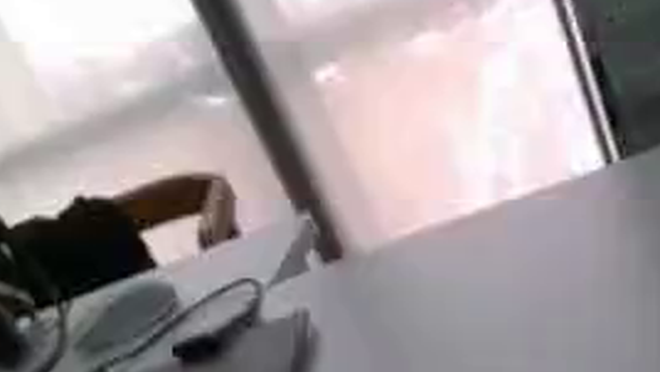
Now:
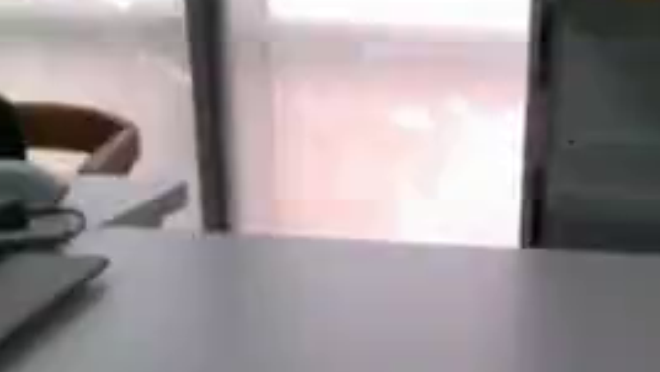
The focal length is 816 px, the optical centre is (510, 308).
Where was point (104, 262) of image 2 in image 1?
[306, 312]
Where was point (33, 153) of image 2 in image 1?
[152, 235]
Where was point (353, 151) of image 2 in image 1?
[411, 112]
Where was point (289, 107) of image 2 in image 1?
[338, 97]
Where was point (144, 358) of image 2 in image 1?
out of view
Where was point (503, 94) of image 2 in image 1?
out of view
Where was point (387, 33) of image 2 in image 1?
out of view
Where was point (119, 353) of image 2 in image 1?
out of view
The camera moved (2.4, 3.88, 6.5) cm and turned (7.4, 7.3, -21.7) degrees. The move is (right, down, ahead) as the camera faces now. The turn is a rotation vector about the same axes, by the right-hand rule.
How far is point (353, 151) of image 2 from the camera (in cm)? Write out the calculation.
Match in image 1: (411, 112)
Lens distortion: small
Without the rotation = (411, 112) rotated by (-7.4, -7.3, 21.7) degrees = (370, 174)
Disparity in y = 174 - 151 = 23 px
Pixels from centre = 174 - 308 = -134 px
Depth = (focal length × move down - pixels from centre × move ahead) / disparity = (816 × 3.88 - (-134) × 6.5) / 23 = (3166.08 - (-871)) / 23 = 4037.08 / 23 = 175.5 cm
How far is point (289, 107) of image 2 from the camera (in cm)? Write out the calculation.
Match in image 1: (338, 97)
Lens distortion: small
Without the rotation = (338, 97) rotated by (-7.4, -7.3, 21.7) degrees = (307, 132)
Disparity in y = 132 - 107 = 25 px
Pixels from centre = 132 - 308 = -176 px
Depth = (focal length × move down - pixels from centre × move ahead) / disparity = (816 × 3.88 - (-176) × 6.5) / 25 = (3166.08 - (-1144)) / 25 = 4310.08 / 25 = 172.4 cm
